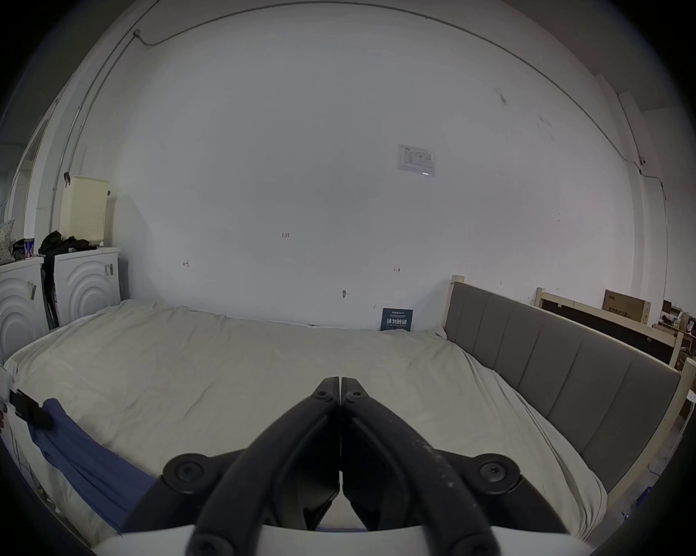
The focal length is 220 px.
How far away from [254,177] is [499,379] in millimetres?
1452

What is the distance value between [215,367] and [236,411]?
0.734 ft

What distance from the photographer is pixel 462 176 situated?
111.9 centimetres

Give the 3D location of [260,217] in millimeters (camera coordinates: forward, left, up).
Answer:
(1101, 472, 329)

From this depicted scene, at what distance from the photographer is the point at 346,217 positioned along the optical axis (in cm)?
112.6

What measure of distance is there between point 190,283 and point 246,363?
814mm

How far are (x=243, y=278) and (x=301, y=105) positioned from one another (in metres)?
1.077

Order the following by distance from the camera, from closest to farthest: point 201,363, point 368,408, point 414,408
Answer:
1. point 368,408
2. point 414,408
3. point 201,363

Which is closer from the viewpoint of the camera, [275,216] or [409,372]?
[409,372]

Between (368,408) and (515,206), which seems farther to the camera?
(515,206)

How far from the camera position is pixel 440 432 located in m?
0.419

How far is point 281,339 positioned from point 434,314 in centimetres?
86.5

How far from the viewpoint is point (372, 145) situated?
1.076 m

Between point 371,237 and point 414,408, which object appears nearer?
point 414,408

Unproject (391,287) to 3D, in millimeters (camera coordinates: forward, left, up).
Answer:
(1186, -236, -50)

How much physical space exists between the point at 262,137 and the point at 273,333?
3.534 ft

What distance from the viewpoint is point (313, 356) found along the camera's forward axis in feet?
2.565

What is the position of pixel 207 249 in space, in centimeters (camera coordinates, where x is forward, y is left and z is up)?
(110.4, 81.7, 17.0)

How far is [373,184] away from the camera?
110.7 cm

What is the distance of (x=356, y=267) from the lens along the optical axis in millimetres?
1163

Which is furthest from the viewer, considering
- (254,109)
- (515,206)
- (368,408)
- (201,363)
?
(515,206)

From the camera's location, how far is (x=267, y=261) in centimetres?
113.3

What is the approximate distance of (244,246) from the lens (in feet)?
3.660
